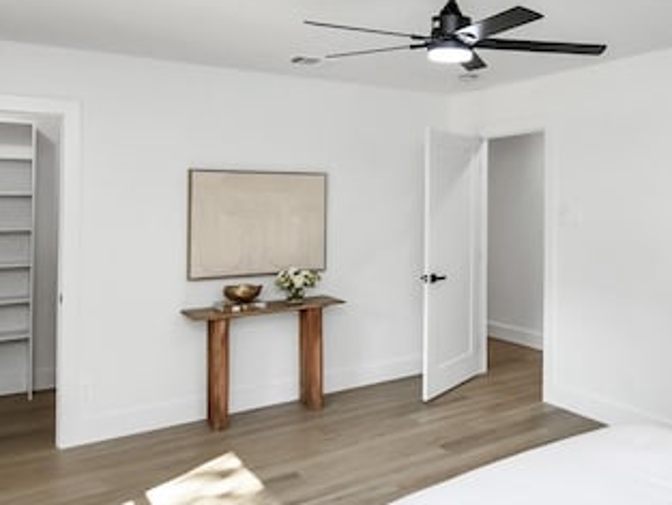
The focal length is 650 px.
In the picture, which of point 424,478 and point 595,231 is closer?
point 424,478

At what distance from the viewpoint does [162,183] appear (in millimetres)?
4614

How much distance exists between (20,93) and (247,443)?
2528 millimetres

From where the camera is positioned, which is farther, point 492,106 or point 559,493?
point 492,106

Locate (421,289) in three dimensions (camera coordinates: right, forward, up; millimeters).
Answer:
(765, 5628, -309)

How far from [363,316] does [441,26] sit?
3.24m

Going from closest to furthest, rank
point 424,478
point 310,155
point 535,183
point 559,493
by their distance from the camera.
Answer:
point 559,493, point 424,478, point 310,155, point 535,183

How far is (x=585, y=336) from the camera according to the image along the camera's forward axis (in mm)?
4386

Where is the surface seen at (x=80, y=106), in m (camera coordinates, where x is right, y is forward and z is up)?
(-1.56, 4.36, 0.93)

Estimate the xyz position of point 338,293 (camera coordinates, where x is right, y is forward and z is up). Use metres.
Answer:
(0.05, 5.28, -0.31)

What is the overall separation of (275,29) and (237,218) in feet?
5.29

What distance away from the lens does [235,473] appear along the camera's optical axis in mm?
3847

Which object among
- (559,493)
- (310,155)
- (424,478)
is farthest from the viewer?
(310,155)

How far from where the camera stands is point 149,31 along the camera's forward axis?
12.4ft

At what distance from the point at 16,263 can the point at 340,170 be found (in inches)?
103

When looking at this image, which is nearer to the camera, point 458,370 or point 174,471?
point 174,471

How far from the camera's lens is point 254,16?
3.36 metres

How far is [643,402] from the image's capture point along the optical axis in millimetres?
3989

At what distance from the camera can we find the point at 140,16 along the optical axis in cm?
347

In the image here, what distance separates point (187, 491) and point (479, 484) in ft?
6.99

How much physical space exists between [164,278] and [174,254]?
0.17 meters

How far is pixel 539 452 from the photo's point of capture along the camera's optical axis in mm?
2231

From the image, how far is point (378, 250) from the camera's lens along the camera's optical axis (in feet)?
17.8
